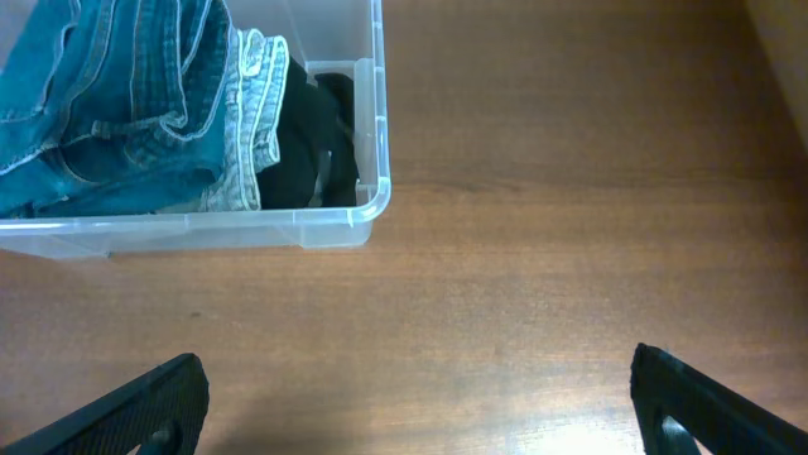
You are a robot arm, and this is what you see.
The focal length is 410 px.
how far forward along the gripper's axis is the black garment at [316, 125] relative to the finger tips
Around 32.1 centimeters to go.

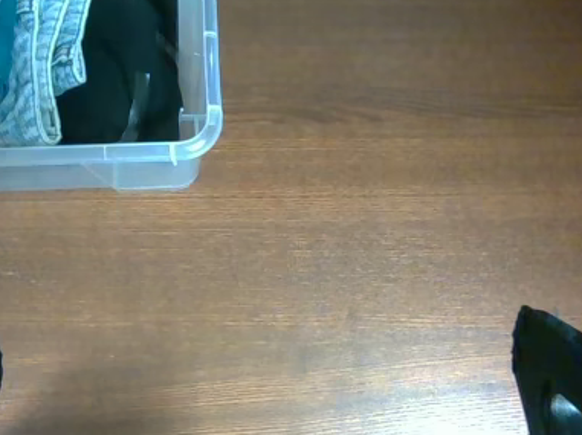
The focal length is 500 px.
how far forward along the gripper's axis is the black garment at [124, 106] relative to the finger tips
Around 29.0 centimeters to go.

